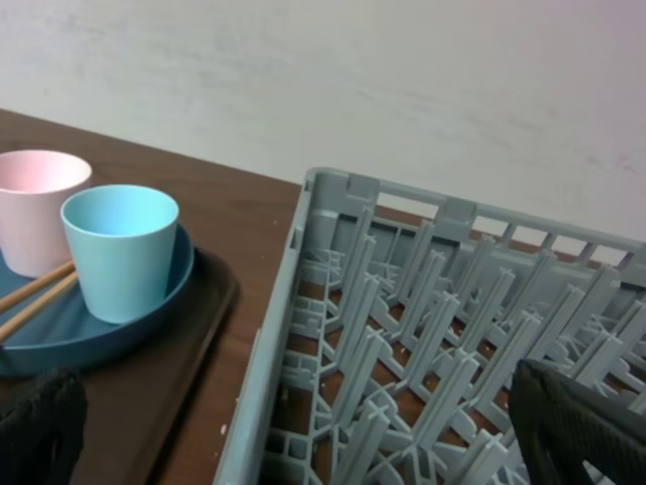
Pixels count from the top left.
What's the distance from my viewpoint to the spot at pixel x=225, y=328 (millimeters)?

approximately 342 mm

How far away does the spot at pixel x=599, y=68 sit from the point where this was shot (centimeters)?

approximately 51.0 cm

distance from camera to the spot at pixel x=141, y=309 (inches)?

approximately 11.7 in

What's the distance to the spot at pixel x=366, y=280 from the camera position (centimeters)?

approximately 28.6 cm

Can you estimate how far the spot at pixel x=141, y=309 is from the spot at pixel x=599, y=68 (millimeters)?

approximately 541 mm

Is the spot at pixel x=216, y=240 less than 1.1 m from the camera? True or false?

true

